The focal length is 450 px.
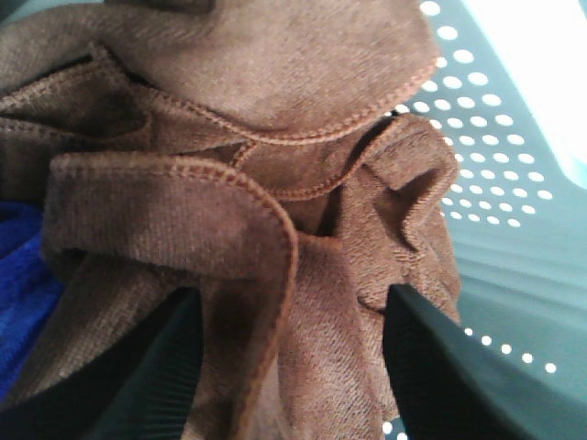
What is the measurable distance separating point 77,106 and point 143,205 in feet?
0.164

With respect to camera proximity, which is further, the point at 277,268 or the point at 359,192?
the point at 359,192

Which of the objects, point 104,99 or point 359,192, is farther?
point 359,192

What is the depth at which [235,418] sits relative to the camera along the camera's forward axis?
7.8cm

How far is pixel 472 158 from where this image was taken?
0.620 ft

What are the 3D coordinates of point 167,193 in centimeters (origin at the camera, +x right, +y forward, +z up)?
(-3.0, 10.9, 0.1)

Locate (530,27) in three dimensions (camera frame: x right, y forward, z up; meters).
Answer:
(0.066, 0.126, 0.048)

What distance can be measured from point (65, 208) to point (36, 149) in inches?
1.35

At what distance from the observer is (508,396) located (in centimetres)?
7.0

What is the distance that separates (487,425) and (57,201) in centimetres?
10.0

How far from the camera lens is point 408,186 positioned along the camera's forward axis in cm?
20.5

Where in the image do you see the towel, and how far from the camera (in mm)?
[267,137], 145 mm

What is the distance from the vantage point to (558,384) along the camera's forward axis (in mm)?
193

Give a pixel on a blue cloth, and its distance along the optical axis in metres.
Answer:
(23,276), 0.114 metres

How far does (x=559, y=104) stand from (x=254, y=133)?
9.6 cm

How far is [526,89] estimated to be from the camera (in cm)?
14.5

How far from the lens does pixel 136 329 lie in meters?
0.093

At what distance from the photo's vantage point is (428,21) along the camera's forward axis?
0.137 meters

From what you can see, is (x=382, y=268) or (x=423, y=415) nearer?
(x=423, y=415)
